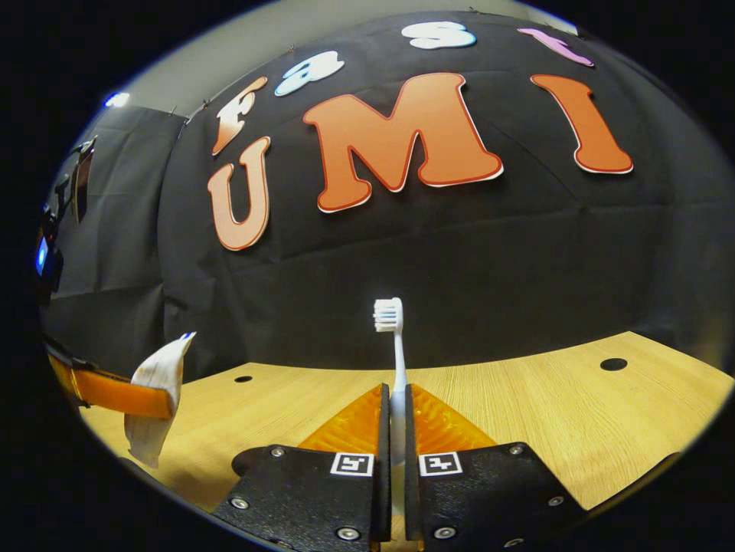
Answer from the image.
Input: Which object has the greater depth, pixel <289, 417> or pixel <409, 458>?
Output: pixel <289, 417>
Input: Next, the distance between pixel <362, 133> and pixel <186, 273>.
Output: 25.7 inches
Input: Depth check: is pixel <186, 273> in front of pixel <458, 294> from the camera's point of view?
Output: no
